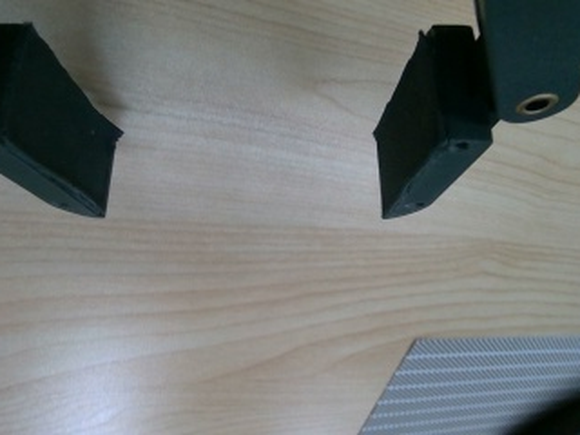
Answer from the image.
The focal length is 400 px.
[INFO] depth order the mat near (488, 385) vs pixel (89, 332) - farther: the mat near (488, 385)
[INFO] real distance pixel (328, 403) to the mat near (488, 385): 11 cm
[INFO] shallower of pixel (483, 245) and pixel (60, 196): pixel (60, 196)
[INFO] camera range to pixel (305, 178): 14 cm
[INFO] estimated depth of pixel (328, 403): 21 cm
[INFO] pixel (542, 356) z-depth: 25 cm
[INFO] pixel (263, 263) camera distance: 15 cm
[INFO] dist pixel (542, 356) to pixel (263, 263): 21 cm
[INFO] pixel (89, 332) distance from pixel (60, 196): 8 cm
